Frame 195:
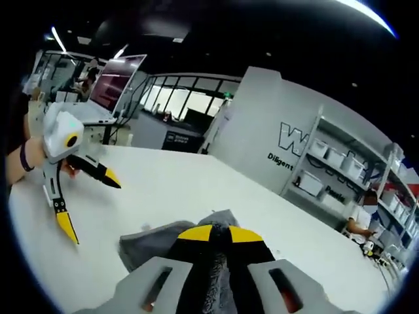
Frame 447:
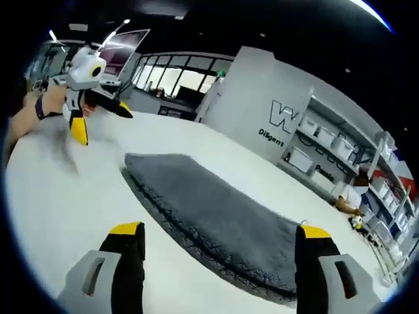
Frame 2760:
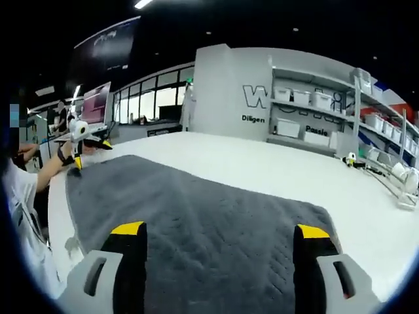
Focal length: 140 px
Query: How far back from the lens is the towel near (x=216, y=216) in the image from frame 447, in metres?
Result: 0.183
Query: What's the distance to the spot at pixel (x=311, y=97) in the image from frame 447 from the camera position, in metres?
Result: 1.490
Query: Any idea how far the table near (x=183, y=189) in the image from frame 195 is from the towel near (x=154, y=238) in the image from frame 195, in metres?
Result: 0.256
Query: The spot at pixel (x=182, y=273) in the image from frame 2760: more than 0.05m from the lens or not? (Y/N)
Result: Y.
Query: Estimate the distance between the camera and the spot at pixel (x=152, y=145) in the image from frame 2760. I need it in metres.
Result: 0.712
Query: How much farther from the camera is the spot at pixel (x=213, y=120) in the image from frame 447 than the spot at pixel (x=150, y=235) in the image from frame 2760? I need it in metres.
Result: 2.541
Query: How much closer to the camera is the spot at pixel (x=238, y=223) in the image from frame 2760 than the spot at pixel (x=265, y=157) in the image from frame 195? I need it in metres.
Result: 2.288
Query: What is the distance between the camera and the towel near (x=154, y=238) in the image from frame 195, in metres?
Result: 0.194
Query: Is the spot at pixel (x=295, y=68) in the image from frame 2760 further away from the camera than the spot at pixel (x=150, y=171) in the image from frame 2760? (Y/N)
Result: Y.
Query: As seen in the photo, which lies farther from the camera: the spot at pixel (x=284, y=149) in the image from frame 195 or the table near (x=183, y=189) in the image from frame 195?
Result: spot at pixel (x=284, y=149) in the image from frame 195
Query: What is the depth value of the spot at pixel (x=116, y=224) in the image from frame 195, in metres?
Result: 0.196
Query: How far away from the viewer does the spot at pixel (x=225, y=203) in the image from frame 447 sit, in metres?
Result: 0.222
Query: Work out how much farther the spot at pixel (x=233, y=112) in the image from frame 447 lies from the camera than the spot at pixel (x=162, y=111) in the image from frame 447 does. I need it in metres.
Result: 0.521
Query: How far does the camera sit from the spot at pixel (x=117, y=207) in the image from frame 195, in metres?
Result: 0.235
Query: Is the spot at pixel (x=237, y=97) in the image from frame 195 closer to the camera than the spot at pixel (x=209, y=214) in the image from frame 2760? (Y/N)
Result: N.
